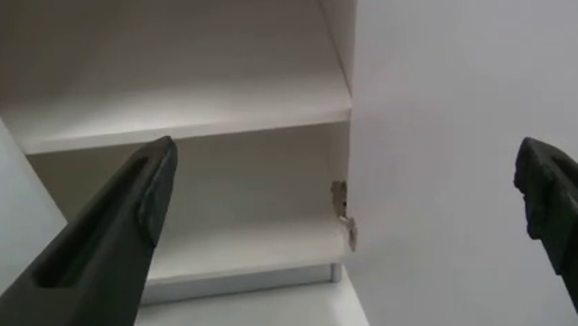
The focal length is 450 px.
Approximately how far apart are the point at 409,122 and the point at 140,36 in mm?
432

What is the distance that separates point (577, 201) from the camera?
3.61 inches

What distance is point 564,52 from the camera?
0.19m

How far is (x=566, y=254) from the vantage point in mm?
95

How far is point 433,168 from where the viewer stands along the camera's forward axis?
336 millimetres

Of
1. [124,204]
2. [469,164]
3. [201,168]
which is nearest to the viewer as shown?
[124,204]

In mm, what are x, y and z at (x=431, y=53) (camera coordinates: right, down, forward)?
(97, -74, 300)

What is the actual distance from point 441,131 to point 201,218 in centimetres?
49.9

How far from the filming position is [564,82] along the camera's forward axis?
0.19 meters

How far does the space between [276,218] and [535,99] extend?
0.55 meters

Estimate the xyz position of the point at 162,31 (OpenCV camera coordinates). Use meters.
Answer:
(-0.175, -0.184, 0.642)

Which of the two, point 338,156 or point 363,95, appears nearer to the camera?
point 363,95

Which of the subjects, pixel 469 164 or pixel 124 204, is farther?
pixel 469 164

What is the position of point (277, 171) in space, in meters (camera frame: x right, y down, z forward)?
(-0.018, 0.014, 0.780)

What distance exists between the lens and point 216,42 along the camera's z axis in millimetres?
613

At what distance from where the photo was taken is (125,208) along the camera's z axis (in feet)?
0.32

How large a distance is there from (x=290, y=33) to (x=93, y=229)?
1.828 feet

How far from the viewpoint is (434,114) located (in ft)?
1.03

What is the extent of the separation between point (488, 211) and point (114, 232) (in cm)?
23.7

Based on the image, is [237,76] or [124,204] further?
[237,76]

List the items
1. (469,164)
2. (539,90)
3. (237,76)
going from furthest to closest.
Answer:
(237,76)
(469,164)
(539,90)

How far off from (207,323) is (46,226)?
0.31 meters

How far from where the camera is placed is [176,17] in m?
0.67
